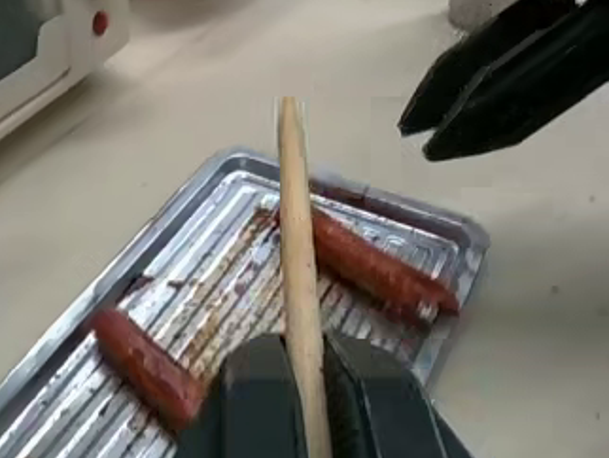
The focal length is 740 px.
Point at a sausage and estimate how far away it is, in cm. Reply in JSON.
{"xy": [171, 392], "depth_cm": 25.2}
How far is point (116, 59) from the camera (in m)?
0.45
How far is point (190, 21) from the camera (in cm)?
48.5
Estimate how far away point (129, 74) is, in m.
0.43
